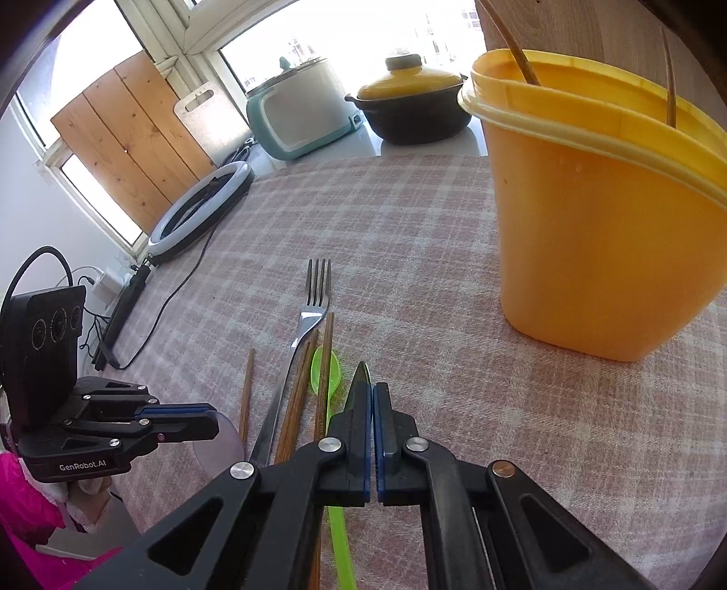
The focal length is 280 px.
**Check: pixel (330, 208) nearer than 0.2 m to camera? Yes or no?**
no

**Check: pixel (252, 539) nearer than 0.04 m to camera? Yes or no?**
no

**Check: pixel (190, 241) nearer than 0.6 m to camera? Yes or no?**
yes

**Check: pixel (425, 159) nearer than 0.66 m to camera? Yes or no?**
yes

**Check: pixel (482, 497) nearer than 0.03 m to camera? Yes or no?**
no

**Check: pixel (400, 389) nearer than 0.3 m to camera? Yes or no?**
yes

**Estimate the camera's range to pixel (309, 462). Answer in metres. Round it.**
about 0.07 m

